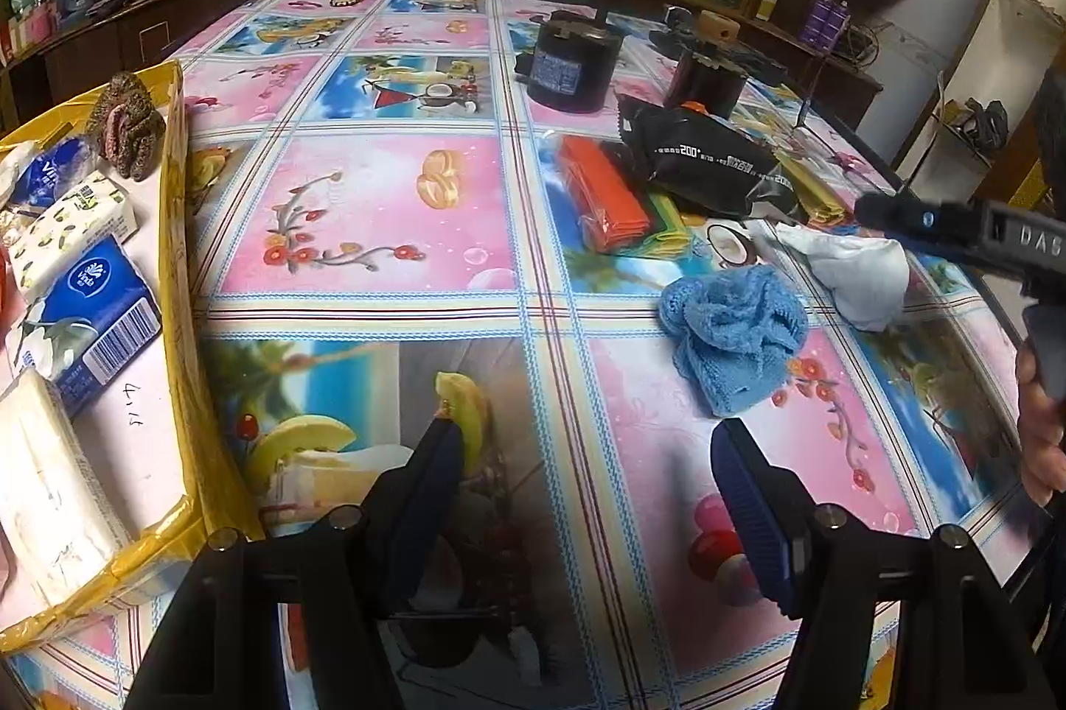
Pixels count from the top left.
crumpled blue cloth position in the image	x=733, y=328
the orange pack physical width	2.9cm
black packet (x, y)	x=707, y=155
